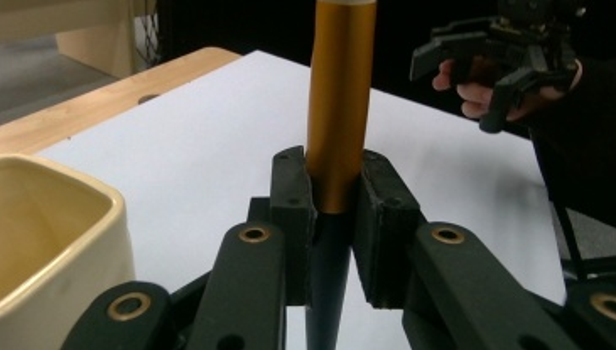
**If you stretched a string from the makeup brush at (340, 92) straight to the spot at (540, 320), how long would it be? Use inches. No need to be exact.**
2 inches

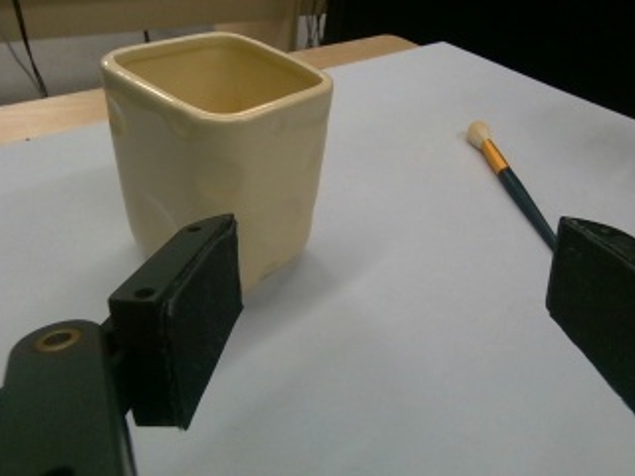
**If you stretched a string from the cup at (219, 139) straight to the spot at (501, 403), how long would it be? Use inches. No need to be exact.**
7 inches

